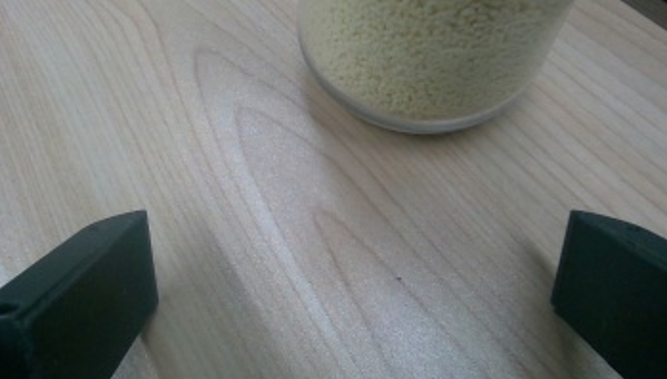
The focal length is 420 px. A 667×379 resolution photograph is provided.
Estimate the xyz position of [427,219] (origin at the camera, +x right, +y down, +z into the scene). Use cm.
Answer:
(1.9, 0.6, 8.5)

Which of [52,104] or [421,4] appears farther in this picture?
[52,104]

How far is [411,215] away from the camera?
0.281ft

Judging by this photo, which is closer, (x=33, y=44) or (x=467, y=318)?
(x=467, y=318)

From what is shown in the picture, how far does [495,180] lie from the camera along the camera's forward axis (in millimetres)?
90

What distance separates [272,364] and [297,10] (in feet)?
0.296

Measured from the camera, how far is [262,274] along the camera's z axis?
0.259 ft

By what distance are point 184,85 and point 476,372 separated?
8.8cm

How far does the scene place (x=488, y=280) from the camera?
0.080 metres

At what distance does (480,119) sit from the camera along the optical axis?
8.9 centimetres

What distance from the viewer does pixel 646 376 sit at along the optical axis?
0.053 metres

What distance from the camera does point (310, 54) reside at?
3.56 inches

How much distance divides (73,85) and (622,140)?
0.130 metres

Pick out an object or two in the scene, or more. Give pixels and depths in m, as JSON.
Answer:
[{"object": "grain jar", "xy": [432, 41], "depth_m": 0.070}]

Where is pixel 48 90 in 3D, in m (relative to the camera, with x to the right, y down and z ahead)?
(-0.069, -0.024, 0.098)

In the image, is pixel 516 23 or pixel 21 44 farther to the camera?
pixel 21 44

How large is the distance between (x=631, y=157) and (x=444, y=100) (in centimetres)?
4.7

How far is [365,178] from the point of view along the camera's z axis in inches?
3.52
